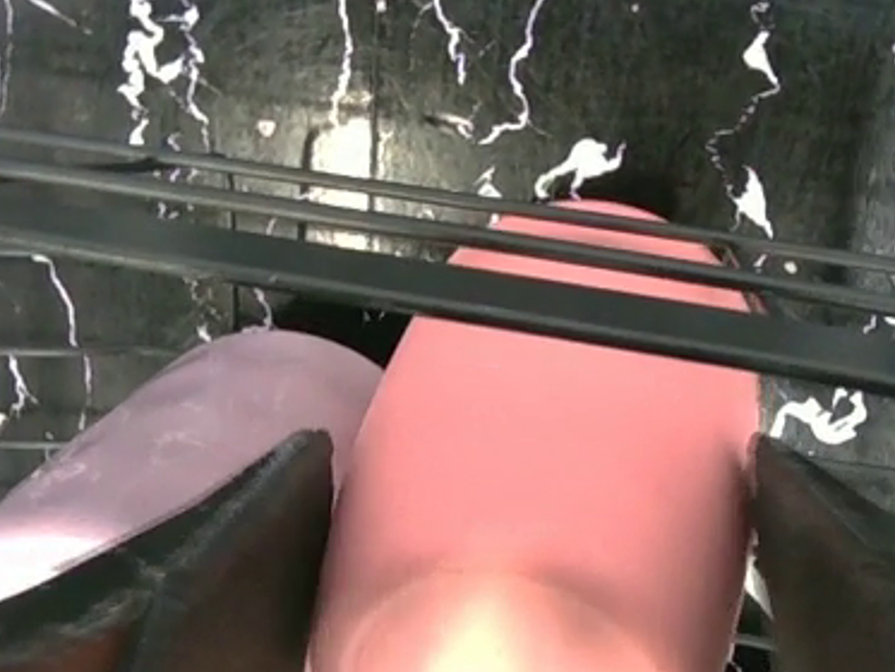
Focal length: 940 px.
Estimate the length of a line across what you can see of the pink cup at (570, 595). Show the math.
True size ≈ 5.4 cm
Edges: (330, 553), (732, 624)
Size in pixels = √((732 − 330)² + (624 − 553)²) = 408 px
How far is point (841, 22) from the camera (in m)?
0.213
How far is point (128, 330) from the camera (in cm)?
26.0
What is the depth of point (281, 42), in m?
0.231
